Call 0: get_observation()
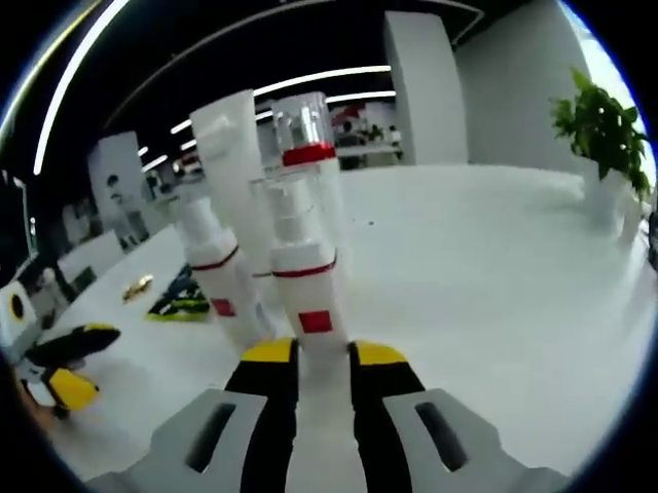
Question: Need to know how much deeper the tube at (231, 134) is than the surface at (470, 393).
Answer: Approximately 4.5 cm

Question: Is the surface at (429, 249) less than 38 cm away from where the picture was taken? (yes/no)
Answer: Yes

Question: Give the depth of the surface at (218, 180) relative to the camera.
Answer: Approximately 15.0 cm

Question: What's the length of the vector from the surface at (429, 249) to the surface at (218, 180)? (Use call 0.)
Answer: Approximately 24.4 cm

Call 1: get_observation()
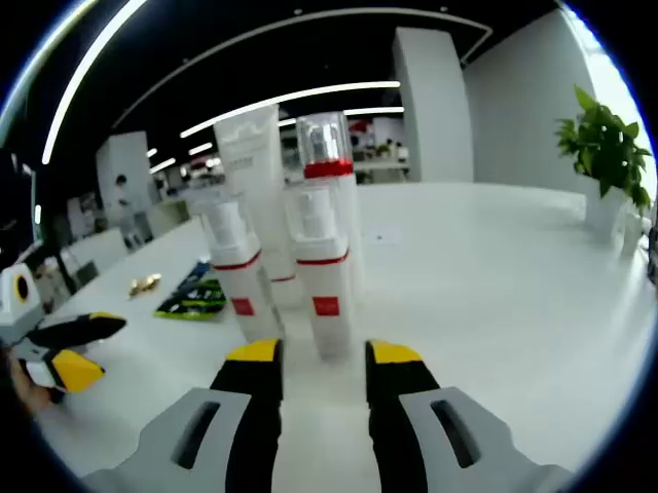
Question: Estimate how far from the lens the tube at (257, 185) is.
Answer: Approximately 16.3 cm

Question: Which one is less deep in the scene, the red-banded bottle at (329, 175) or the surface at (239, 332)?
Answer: The red-banded bottle at (329, 175)

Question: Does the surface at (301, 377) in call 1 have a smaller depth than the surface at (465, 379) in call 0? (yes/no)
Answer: No

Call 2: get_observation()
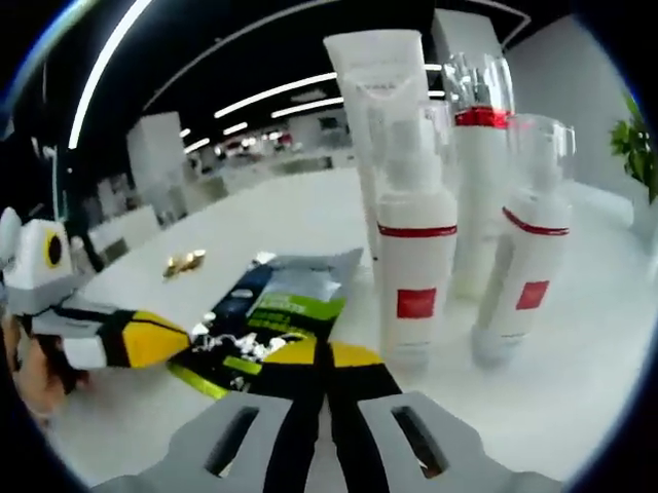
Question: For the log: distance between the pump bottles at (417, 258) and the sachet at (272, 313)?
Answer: Approximately 12.0 cm

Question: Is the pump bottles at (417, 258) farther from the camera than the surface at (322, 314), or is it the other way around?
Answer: The surface at (322, 314)

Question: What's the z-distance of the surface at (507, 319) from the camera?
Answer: Approximately 6.9 cm

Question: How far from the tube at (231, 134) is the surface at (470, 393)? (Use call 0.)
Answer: Approximately 24.7 cm

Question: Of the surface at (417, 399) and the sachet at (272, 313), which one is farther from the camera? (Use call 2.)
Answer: The sachet at (272, 313)

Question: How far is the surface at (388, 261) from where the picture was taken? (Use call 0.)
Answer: Approximately 24.6 cm

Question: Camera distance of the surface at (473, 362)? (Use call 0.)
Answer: Approximately 11.2 cm

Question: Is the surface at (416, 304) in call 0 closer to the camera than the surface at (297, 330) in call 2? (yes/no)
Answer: No

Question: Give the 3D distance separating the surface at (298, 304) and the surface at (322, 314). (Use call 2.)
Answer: Approximately 2.3 cm

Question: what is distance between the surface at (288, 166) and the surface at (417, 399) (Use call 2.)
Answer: Approximately 237.7 cm

